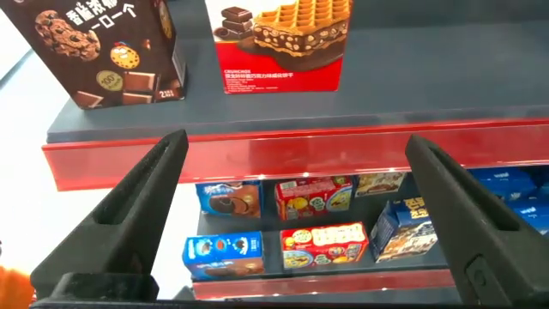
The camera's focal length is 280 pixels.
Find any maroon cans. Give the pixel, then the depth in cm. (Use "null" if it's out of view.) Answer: null
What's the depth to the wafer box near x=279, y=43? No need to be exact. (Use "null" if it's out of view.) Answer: Relative to the camera, the wafer box near x=279, y=43 sits at a depth of 19 cm.
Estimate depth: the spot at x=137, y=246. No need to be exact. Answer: The depth of the spot at x=137, y=246 is 8 cm.
